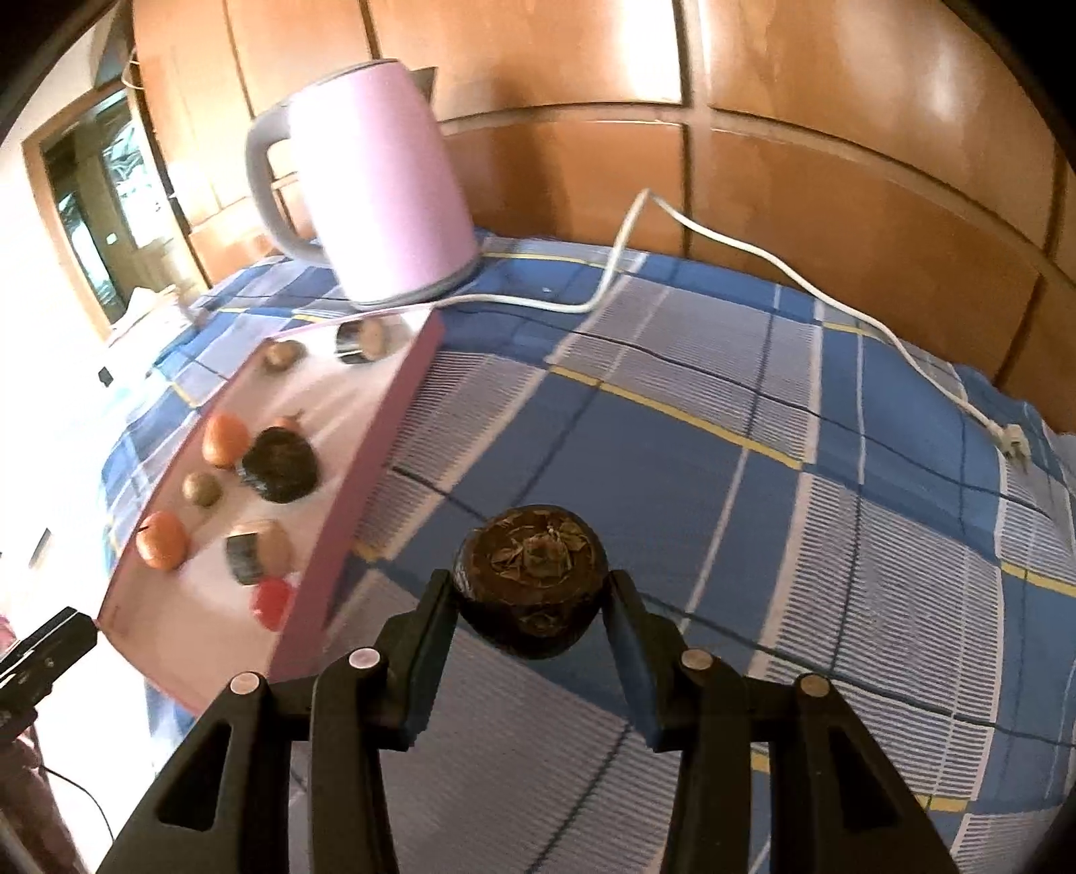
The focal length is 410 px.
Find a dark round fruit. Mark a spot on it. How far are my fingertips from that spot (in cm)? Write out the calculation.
Where the fingertips would meet: pixel (533, 583), depth: about 12.9 cm
Dark round fruit: pixel (528, 575), depth: about 10.5 cm
Ahead = object depth - fingertip depth = 10.5 - 12.9 = -2.4 cm
Right of the fingertips: about -0.1 cm
Down from the fingertips: about -0.9 cm
Distance = sqrt(ahead^2 + right^2 + down^2) = sqrt((-2.4)^2 + (-0.1)^2 + (-0.9)^2) = 2.6 cm
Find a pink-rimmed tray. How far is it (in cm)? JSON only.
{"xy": [353, 423], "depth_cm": 25.4}
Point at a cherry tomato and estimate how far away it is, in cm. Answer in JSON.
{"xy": [270, 599], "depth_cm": 15.6}
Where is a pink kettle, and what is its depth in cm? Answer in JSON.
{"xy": [382, 195], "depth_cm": 27.2}
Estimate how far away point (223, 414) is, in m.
0.235
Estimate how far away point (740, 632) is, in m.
0.151
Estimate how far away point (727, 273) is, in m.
0.317
